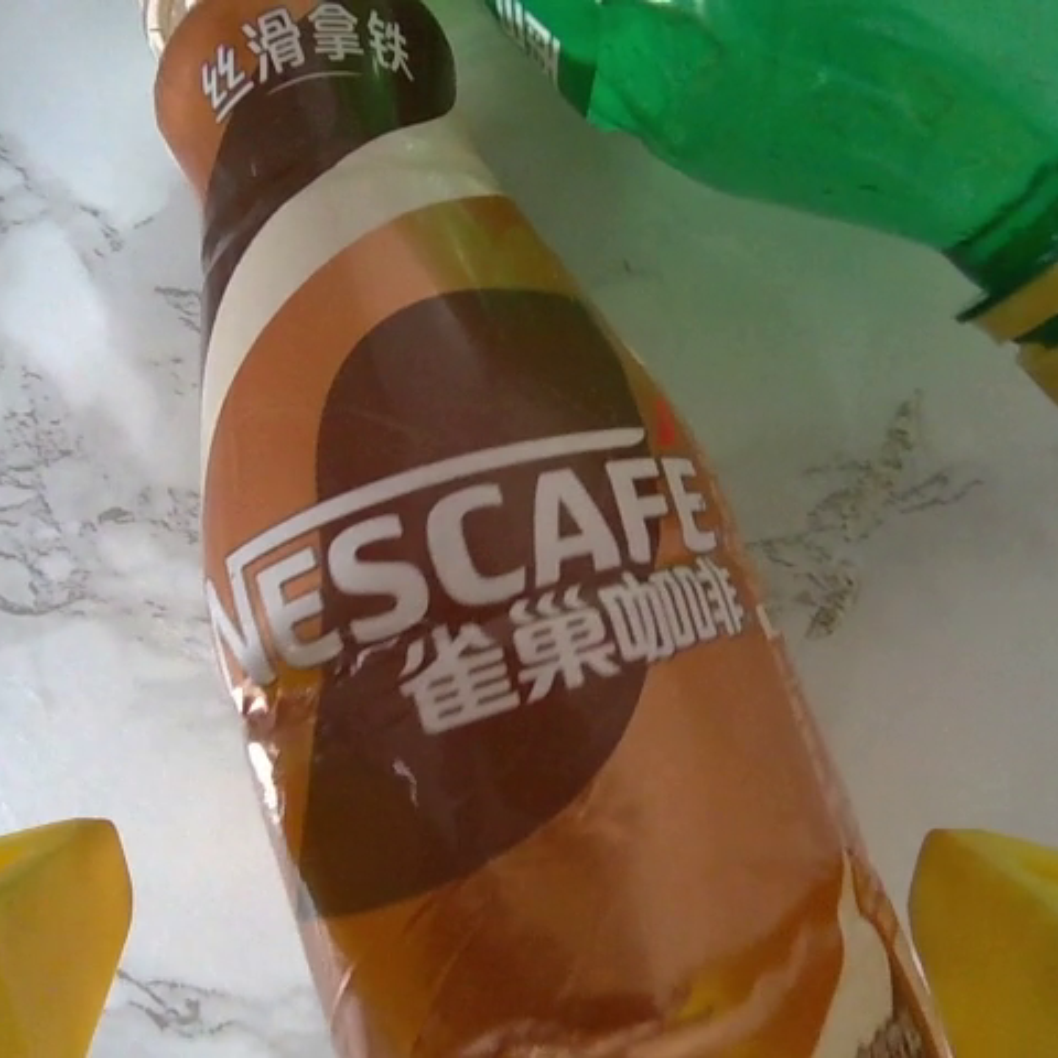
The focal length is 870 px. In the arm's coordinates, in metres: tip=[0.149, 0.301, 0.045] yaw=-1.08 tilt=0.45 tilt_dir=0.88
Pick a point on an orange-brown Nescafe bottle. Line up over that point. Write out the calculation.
Orange-brown Nescafe bottle: at (516, 662)
Spot straight below the gripper: (520, 870)
Error right in the picture ≈ 0.004 m
Error up in the picture ≈ 0.027 m
Picture right, in the arm's axes = (cos(yaw), sin(yaw)) = (cos(-1.08), sin(-1.08)) = (0.471, -0.882)
Picture up, in the arm's axes = (-sin(yaw), cos(yaw)) = (0.882, 0.471)
Move = error right · picture right + error up · picture up = 0.004 · (0.471, -0.882) + 0.027 · (0.882, 0.471) = (0.026, 0.009) m
Target = tip + move = (0.149, 0.301) + (0.026, 0.009) = (0.175, 0.310) m
Distance to move = √(0.026² + 0.009²) = 0.028 m
Lined up to begin with (within 0.02 m)? 0.028 ≥ 0.02, so no
